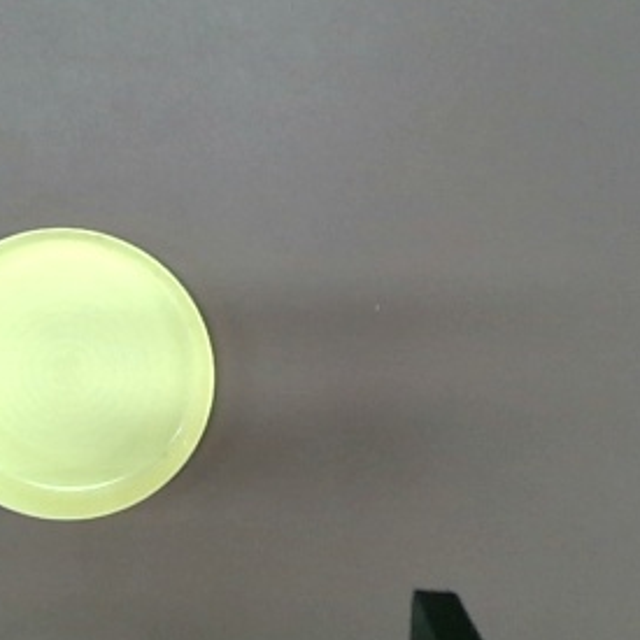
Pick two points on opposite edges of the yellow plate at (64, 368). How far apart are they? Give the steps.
Real span ≈ 18.6 cm
Edge pixels: (64, 229), (64, 520)
Apparent span = 520 - 229 = 291 px
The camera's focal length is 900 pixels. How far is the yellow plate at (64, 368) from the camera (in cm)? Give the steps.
Depth = focal length × real span / apparent span = 900 × 18.6 / 291 = 57.5 cm
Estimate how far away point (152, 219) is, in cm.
56.2
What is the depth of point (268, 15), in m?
0.545
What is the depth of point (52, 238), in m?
0.559
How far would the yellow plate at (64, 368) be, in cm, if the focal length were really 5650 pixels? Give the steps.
Depth = focal length × real span / apparent span = 5650 × 18.6 / 291 = 361.1 cm
